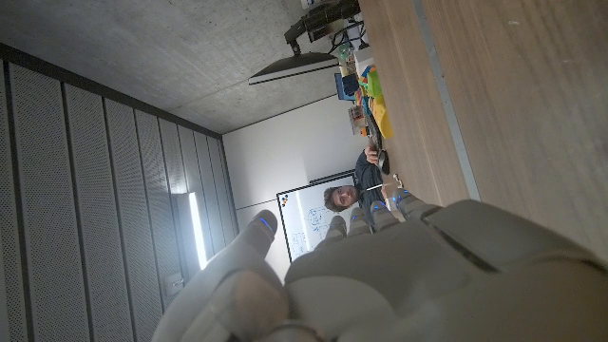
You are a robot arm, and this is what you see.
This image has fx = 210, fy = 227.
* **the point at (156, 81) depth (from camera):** 58.7in.
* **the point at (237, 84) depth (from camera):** 69.1in.
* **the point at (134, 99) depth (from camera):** 63.0in.
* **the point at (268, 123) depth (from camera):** 99.2in.
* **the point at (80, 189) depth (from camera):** 45.9in.
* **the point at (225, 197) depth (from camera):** 94.7in.
